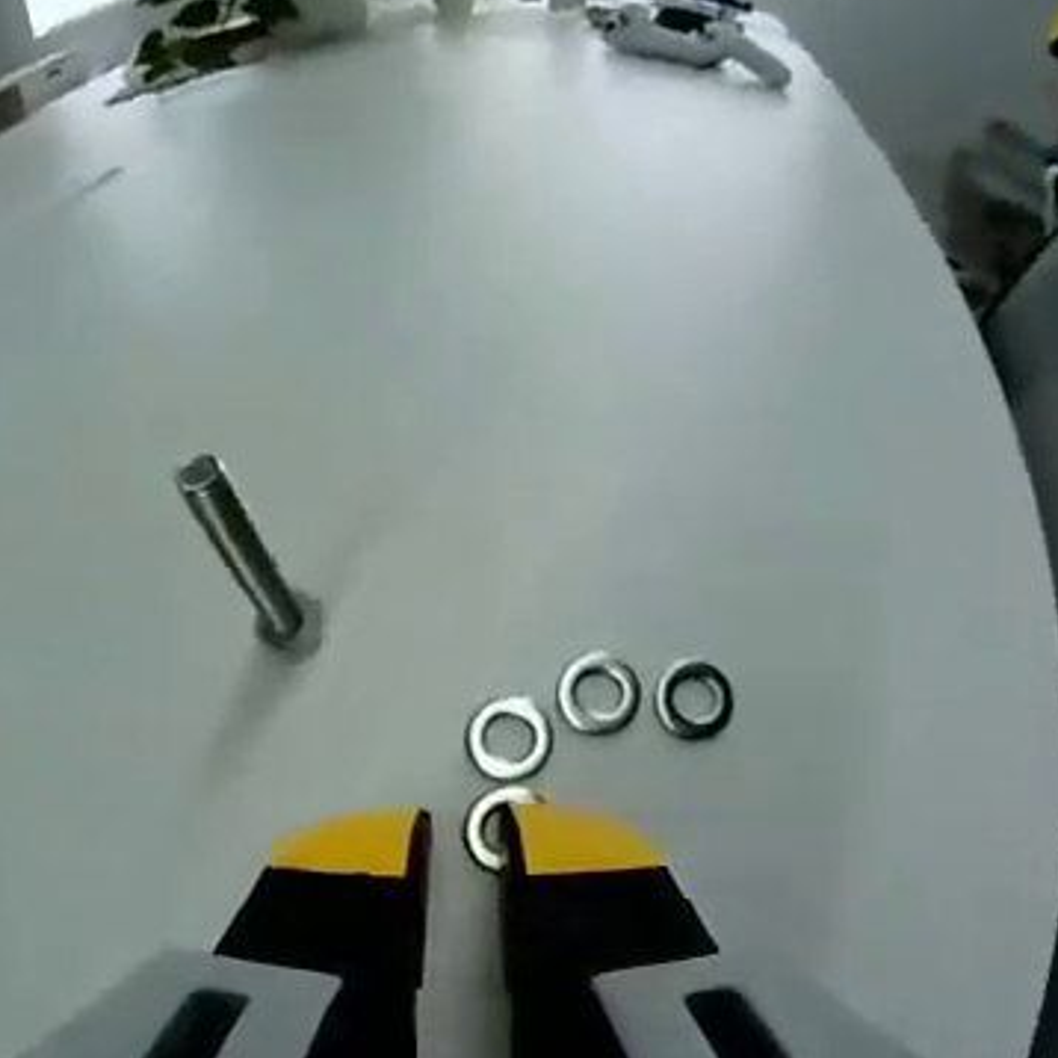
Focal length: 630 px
Operator: Please work out how wide the small metal washer near (503,769) is. In cm, please. Answer in JSON.
Robot: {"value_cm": 1.8}
